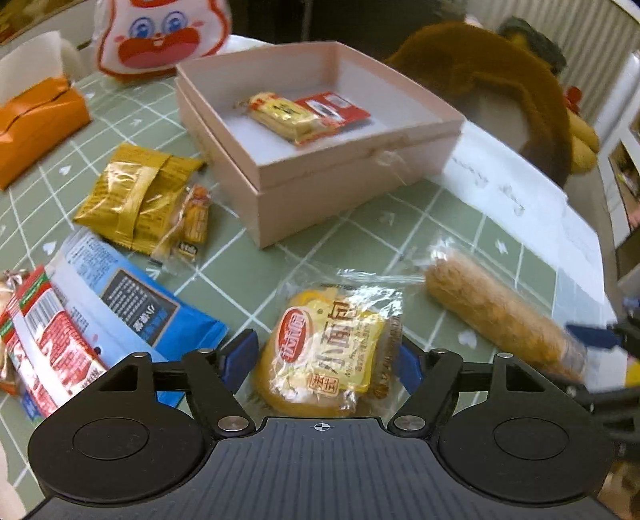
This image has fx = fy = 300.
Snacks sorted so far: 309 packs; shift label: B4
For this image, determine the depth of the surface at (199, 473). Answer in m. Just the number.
0.043
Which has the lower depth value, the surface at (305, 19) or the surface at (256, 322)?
surface at (256, 322)
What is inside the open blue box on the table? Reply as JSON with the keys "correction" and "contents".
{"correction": "The open box is pink, not blue", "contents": "small packaged items, one in a gold wrapper and one in red"}
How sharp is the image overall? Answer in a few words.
Fairly clear, slightly soft.
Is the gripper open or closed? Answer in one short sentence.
The gripper is open.
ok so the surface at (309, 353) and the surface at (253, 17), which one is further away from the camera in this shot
surface at (253, 17)
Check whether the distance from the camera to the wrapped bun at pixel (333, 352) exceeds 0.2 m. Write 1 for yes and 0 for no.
0
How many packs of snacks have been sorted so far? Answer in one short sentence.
So far, 309 packs have been sorted.
